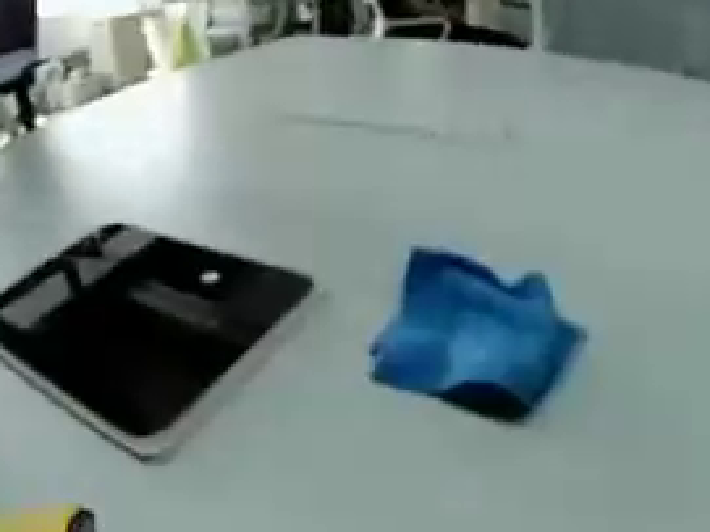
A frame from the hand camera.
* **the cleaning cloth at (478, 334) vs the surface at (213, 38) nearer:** the cleaning cloth at (478, 334)
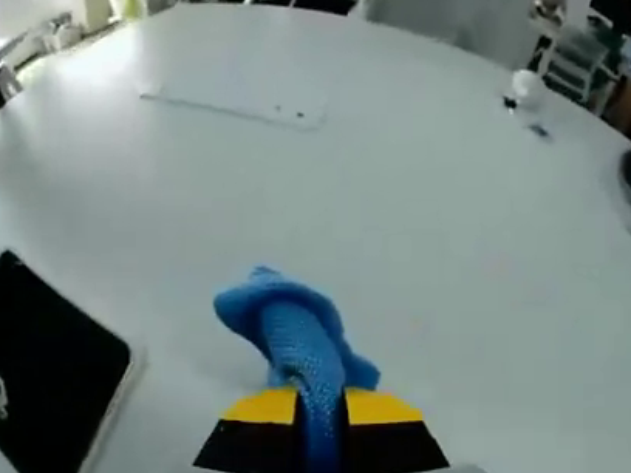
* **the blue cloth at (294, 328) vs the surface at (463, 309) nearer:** the blue cloth at (294, 328)
